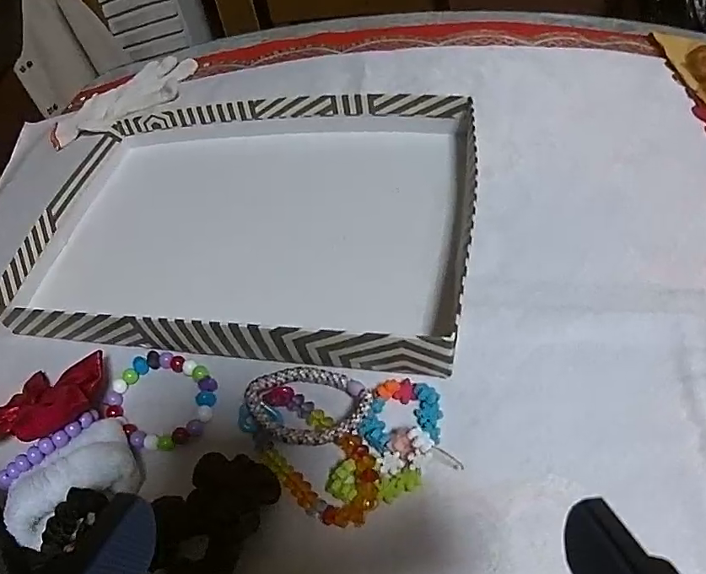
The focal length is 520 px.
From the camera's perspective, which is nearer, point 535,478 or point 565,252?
point 535,478

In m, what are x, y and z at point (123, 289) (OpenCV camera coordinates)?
(-0.160, -0.001, 0.338)

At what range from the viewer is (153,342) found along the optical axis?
29.1 centimetres

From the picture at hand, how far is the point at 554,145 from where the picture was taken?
15.01 inches

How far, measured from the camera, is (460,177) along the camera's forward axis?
360mm

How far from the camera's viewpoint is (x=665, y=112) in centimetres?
40.6

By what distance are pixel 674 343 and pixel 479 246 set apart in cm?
13.4

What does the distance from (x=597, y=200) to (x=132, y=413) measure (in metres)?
0.336

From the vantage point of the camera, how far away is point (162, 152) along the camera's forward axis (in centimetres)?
44.8

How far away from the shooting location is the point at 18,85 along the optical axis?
0.903 m

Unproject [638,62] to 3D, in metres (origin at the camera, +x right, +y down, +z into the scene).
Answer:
(0.310, -0.259, 0.472)

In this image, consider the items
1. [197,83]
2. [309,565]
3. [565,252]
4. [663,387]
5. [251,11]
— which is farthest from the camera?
[251,11]

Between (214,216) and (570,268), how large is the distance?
25.0 cm

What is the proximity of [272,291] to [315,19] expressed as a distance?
876 mm

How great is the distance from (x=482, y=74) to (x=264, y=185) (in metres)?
0.248

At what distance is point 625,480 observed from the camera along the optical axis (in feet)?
0.693

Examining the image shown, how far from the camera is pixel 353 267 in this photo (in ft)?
1.044

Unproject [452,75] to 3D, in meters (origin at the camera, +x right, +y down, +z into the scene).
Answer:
(0.096, -0.209, 0.472)

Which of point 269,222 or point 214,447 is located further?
point 269,222

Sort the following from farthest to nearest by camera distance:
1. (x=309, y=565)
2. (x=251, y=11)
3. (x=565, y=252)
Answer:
(x=251, y=11)
(x=565, y=252)
(x=309, y=565)

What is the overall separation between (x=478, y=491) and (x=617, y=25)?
61.5 centimetres

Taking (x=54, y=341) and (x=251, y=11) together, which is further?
(x=251, y=11)

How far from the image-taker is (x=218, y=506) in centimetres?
21.2
